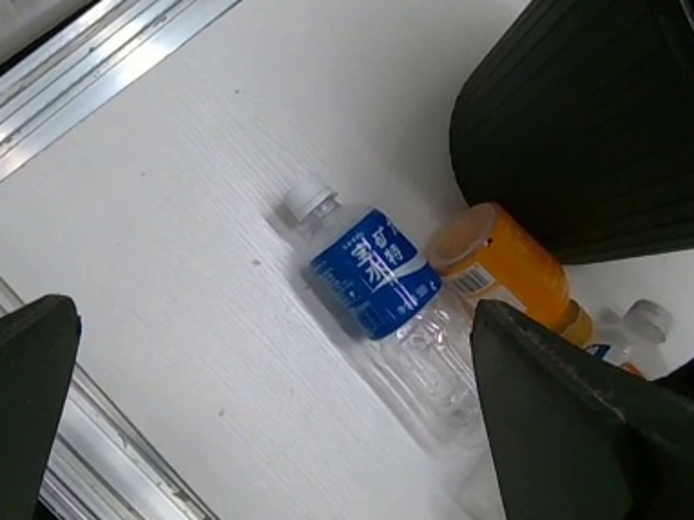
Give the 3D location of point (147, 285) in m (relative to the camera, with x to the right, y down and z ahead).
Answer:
(-0.134, 0.017, 0.472)

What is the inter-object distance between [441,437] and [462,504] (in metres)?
0.048

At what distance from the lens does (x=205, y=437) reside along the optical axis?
46.5 cm

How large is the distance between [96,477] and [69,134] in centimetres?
22.8

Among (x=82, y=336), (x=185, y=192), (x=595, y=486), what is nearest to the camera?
(x=595, y=486)

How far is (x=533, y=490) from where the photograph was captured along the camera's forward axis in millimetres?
115

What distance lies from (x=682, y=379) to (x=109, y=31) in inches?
17.26

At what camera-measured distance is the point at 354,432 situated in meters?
0.493

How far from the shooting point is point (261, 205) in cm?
50.3

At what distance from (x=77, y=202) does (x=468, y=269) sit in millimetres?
265

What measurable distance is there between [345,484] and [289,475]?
0.039 metres

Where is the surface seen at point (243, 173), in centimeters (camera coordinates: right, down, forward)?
(-7.4, -6.2, 50.3)

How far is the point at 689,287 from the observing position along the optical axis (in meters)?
0.587

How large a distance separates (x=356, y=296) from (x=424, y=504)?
15.7cm

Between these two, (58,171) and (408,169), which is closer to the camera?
(58,171)

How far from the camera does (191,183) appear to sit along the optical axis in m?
0.492

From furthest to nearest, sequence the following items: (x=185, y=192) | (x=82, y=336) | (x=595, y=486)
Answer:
(x=185, y=192), (x=82, y=336), (x=595, y=486)

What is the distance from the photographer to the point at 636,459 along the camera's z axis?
0.080 m

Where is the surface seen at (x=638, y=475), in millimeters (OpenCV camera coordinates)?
(31, 23, 80)

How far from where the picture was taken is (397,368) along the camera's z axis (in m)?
0.507

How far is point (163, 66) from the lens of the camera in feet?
1.645

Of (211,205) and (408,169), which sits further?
(408,169)
